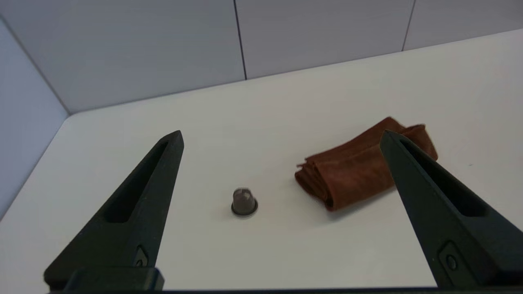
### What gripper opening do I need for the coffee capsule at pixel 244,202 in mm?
34 millimetres

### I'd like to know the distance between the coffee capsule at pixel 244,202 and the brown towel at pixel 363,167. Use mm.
159 millimetres

